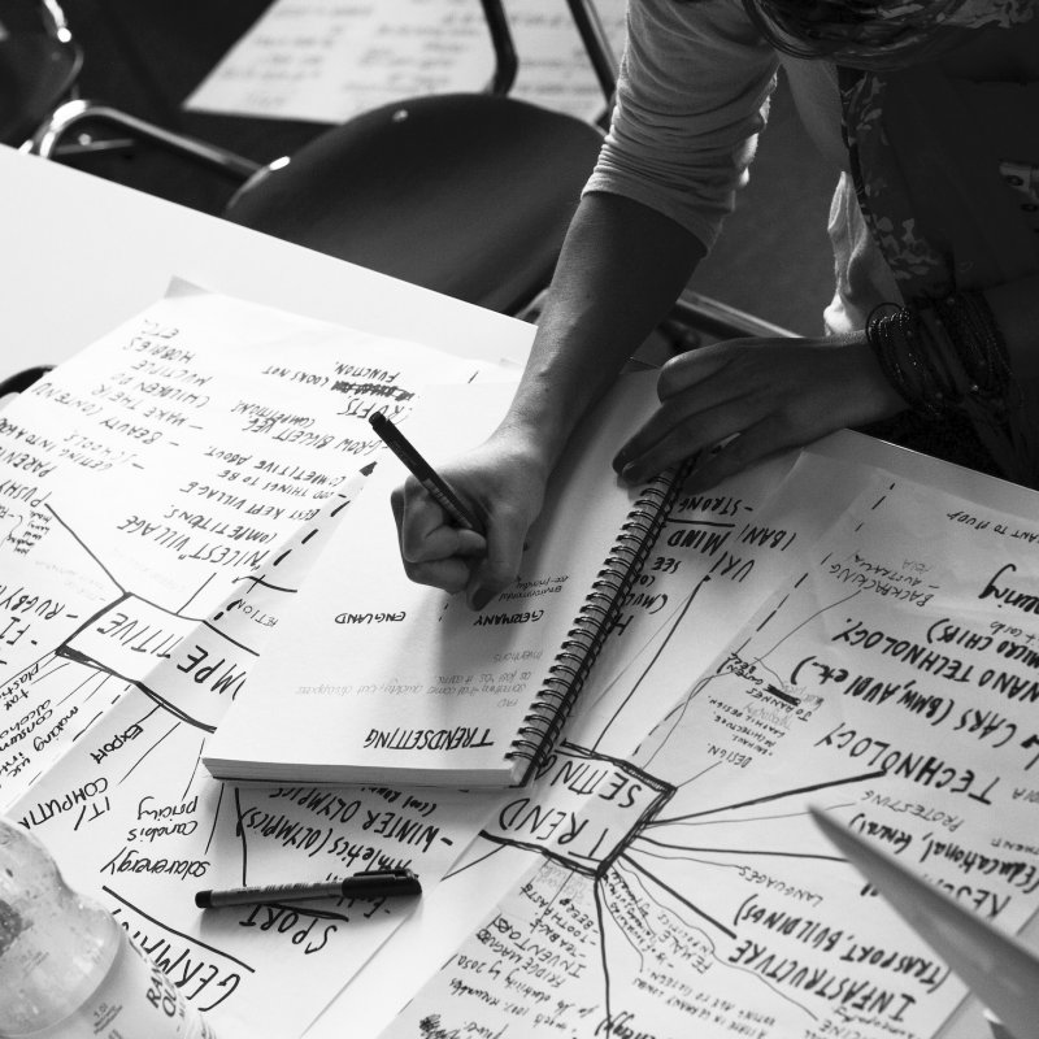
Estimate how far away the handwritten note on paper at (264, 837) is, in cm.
173.9
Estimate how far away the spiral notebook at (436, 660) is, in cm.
179.7
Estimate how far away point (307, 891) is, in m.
1.693
